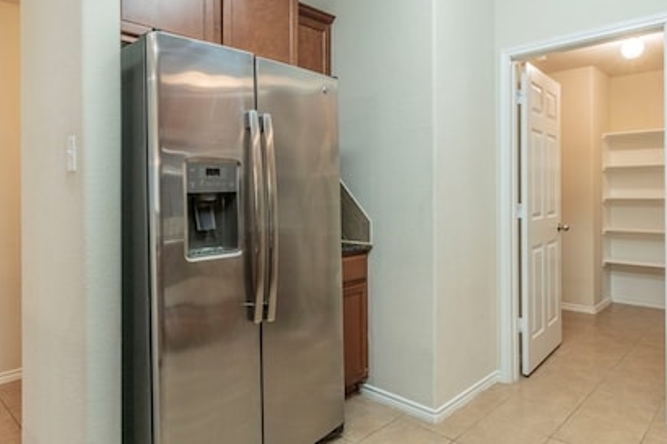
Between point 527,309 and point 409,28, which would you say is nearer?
point 409,28

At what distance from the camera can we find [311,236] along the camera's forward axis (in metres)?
2.20

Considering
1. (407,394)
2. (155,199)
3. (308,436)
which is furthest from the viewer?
(407,394)

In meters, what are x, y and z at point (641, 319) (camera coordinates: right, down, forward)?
(2.93, 0.92, 4.31)

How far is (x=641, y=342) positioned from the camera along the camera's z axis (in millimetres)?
3663

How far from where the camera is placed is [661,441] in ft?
7.42

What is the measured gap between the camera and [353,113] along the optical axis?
288cm

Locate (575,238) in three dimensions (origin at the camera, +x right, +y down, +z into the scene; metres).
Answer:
(2.52, 0.16, 4.73)

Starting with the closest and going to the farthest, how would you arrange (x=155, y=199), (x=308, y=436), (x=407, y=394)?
(x=155, y=199) → (x=308, y=436) → (x=407, y=394)

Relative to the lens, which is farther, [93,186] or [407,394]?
[407,394]

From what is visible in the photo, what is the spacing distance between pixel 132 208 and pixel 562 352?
3201mm

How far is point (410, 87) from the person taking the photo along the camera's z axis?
256 centimetres

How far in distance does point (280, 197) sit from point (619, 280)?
4528 millimetres

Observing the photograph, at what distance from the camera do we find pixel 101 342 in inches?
68.1

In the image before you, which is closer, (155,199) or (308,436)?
(155,199)

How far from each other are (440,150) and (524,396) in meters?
1.58

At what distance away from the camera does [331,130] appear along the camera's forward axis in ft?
7.46

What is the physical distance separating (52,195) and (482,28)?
247cm

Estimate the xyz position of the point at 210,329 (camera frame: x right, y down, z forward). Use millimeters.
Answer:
(-453, 397, 1828)

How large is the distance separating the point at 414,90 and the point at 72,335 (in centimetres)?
194

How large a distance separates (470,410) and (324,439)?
2.84 ft

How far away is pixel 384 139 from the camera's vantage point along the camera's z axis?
2.71 m

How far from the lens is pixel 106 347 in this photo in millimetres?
1744
